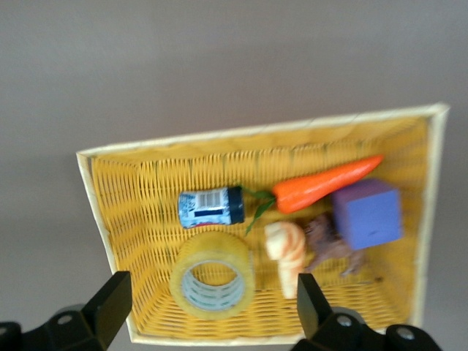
In reach or out of reach: with a 7 centimetres straight-line reach from the fingertips, is the yellow basket at x=256, y=131 within reach? Reply YES or NO. -> NO.
What's the sideways direction that gets the gripper clear of the tape at x=213, y=283? -> Right.
To bring the yellow basket at x=256, y=131 over to the tape at x=213, y=283, does the robot need to move it down or up in the image? -> Down.
